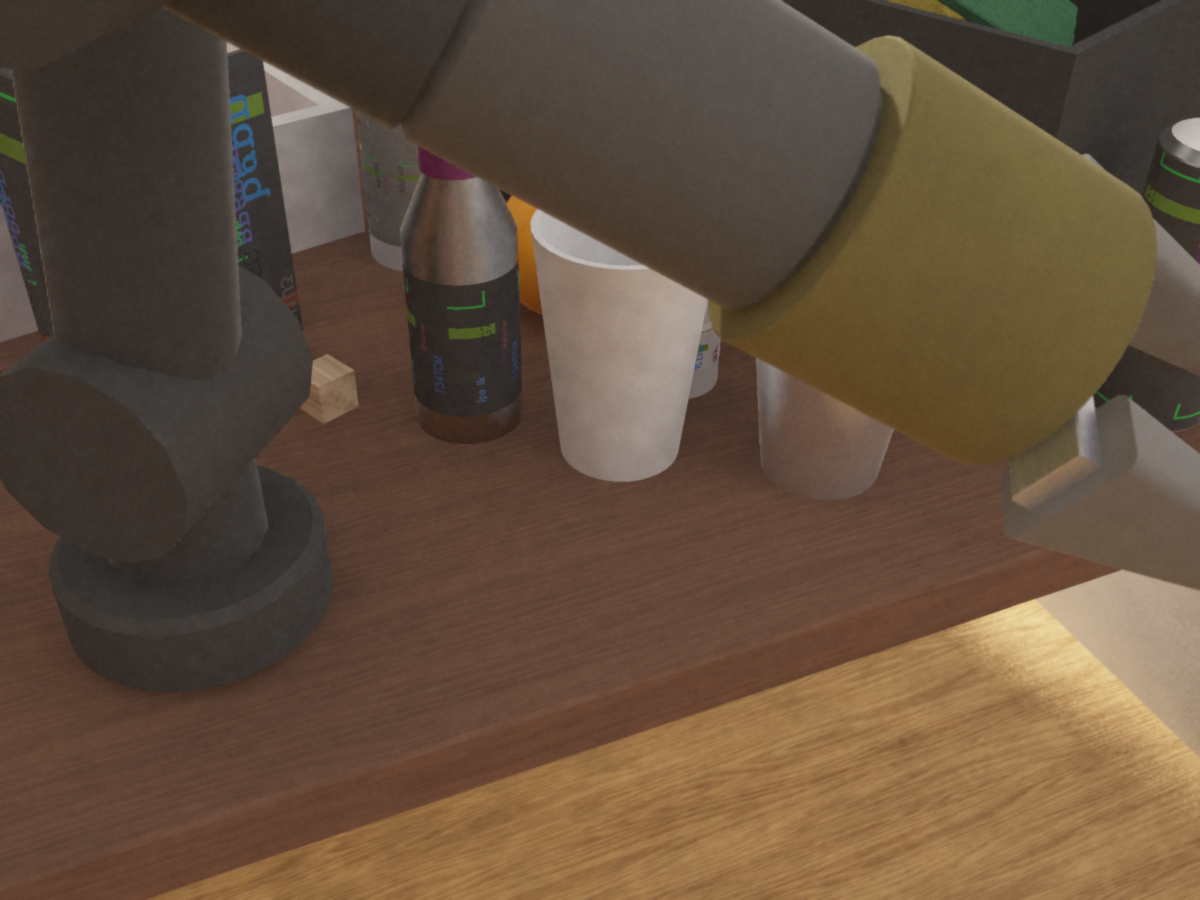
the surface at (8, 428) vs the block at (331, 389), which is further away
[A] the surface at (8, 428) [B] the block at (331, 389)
B

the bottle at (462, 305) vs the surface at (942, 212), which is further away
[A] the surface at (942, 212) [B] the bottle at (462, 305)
B

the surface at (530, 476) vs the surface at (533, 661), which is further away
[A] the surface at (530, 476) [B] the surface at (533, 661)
A

